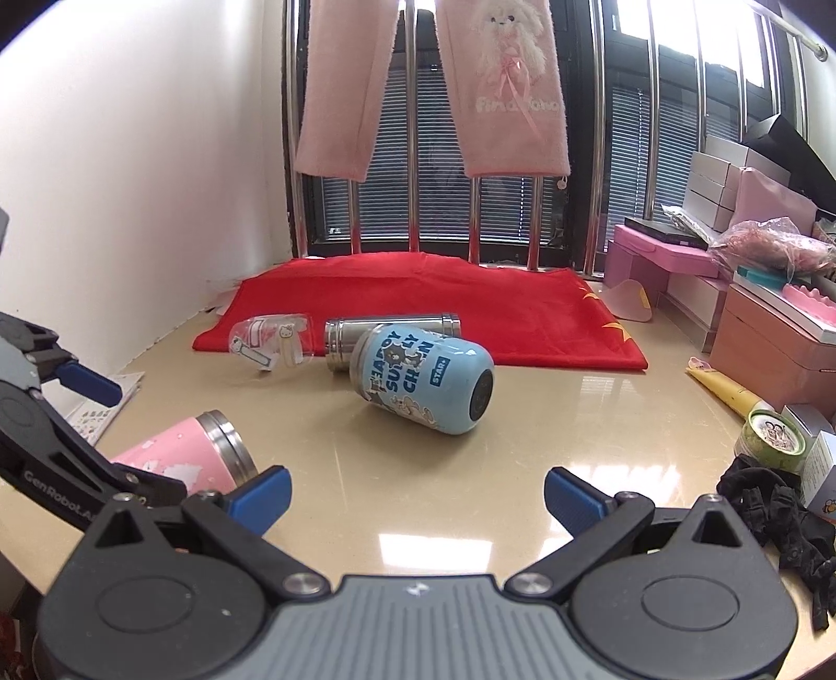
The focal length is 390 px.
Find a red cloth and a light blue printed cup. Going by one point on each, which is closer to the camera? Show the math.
Red cloth: pixel (526, 317), depth ≈ 57.5 cm
Light blue printed cup: pixel (431, 378), depth ≈ 31.7 cm
Depths: 31.7 < 57.5
Closer: light blue printed cup
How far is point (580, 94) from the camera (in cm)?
62.2
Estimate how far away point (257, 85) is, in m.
0.707
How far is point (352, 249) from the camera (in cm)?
85.0
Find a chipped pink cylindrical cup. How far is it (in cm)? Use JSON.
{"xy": [201, 452], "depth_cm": 21.8}
